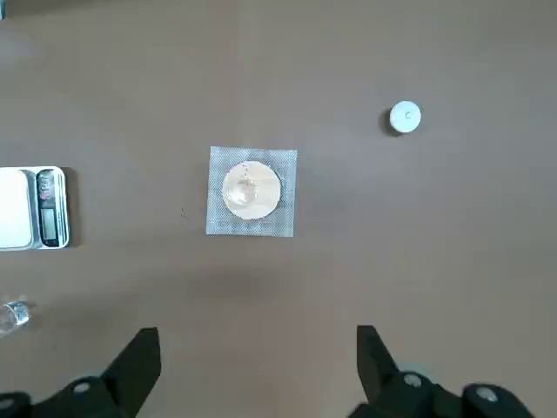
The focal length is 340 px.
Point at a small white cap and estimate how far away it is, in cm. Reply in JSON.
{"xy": [405, 113], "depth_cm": 56.1}
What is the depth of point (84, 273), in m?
0.625
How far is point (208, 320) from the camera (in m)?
0.622
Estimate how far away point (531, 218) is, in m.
0.591
